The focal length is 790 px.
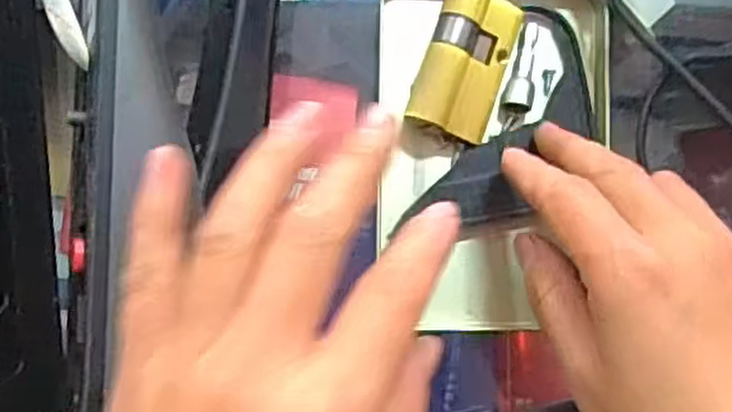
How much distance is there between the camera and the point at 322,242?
199 millimetres

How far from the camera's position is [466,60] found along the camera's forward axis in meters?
0.286

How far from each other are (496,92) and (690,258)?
0.110 metres

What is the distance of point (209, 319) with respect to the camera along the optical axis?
187 mm

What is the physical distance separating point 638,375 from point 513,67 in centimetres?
13.7

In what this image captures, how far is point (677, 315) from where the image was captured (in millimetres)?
202

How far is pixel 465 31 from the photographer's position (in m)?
0.286

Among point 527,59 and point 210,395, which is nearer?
point 210,395

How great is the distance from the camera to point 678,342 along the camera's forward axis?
201 millimetres

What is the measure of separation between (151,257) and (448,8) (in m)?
0.147

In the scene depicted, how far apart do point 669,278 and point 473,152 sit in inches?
4.16

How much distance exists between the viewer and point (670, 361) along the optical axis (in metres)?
0.201

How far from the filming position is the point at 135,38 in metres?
0.228

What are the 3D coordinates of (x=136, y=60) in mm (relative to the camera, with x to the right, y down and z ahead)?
(-64, -41, 227)

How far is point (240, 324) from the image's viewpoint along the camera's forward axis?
7.31 inches

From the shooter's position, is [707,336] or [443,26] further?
[443,26]

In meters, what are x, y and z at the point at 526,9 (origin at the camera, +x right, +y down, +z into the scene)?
(0.061, -0.075, 0.294)

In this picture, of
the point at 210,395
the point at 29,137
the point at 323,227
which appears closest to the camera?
the point at 210,395

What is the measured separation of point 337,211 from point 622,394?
0.091m

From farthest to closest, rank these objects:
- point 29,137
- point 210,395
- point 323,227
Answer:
point 29,137 > point 323,227 > point 210,395

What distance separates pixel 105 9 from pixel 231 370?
110 millimetres

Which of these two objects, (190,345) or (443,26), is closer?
(190,345)

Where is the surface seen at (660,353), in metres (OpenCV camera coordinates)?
(0.078, 0.039, 0.202)
